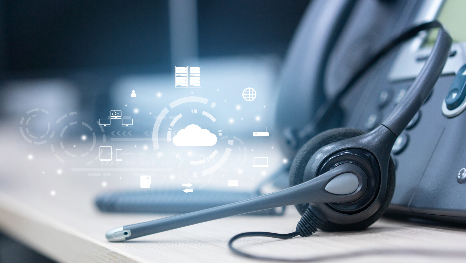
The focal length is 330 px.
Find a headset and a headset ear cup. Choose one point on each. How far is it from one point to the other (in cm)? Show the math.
Headset: at (329, 165), depth: about 17.0 cm
Headset ear cup: at (313, 149), depth: about 18.8 cm
Gap across the image: about 0.8 cm
Depth gap = 18.8 - 17.0 = 1.8 cm
Total distance = sqrt(gap across the image^2 + depth gap^2) = sqrt(0.8^2 + 1.8^2) = 2.0 cm
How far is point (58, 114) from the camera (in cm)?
24.8
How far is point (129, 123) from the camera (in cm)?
23.1
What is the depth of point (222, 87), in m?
0.235
